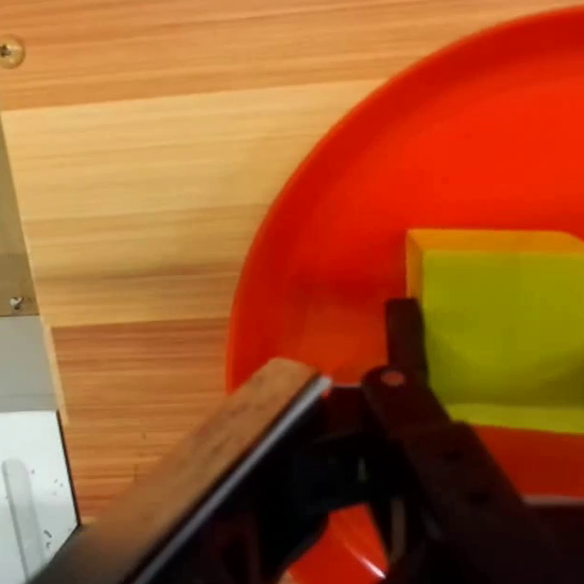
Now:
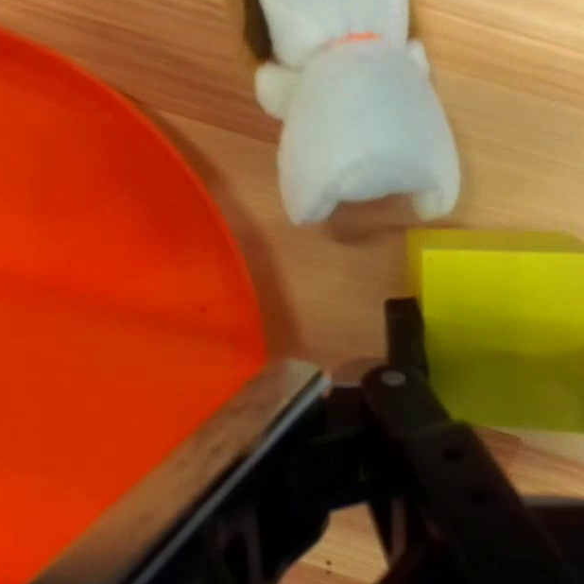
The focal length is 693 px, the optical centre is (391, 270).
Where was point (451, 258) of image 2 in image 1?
moved
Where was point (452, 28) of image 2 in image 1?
out of view
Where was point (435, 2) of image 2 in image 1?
out of view
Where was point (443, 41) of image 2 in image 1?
out of view
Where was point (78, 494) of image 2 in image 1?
out of view
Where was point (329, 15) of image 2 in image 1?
out of view
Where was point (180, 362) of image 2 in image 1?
out of view
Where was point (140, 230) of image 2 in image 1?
out of view
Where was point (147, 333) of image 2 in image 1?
out of view
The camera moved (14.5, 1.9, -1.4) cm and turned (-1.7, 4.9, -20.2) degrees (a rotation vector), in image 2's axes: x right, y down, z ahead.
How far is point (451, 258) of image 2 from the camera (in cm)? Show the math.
Match in image 1: it moved, so can't triangulate
Depth ≈ 15.2 cm
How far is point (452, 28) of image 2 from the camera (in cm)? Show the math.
Match in image 1: out of view, so can't triangulate
Depth ≈ 18.0 cm
